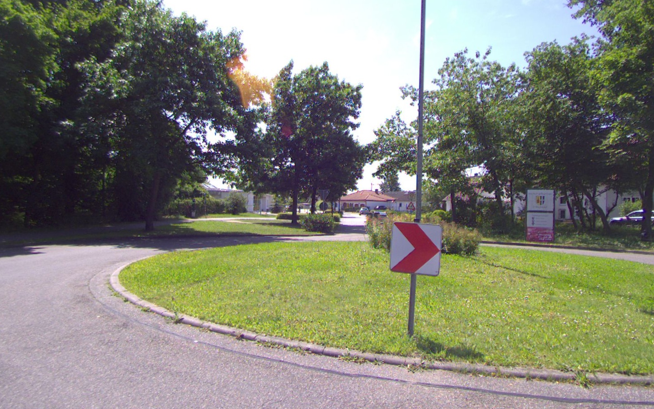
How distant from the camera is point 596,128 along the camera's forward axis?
2498cm

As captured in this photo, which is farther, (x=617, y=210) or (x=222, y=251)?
(x=617, y=210)

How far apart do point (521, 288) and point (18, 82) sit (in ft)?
63.7

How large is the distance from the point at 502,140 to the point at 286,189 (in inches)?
764

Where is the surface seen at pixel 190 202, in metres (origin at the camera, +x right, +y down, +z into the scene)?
(-14.30, -0.26, 45.47)

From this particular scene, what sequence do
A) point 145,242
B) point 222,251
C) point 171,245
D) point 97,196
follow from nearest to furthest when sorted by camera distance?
point 222,251, point 171,245, point 145,242, point 97,196

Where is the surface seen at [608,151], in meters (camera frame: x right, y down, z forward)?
(14.41, -2.63, 23.57)

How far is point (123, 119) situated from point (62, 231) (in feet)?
17.0

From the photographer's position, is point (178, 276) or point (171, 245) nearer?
point (178, 276)

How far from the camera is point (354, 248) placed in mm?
10132

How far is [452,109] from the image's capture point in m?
26.5

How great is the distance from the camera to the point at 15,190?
61.6 ft

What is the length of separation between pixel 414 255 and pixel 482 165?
2887 cm

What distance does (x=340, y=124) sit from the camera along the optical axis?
129 feet

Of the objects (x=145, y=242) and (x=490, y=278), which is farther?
(x=145, y=242)

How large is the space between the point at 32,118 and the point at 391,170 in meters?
27.4

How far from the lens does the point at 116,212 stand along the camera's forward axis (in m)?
29.5

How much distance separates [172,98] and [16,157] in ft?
32.1

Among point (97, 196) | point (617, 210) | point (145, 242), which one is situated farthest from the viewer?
point (617, 210)

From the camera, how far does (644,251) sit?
1727 centimetres

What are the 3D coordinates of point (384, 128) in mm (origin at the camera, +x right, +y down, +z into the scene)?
(4320, -5491, 33591)

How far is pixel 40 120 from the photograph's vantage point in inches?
722

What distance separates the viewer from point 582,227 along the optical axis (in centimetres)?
2629
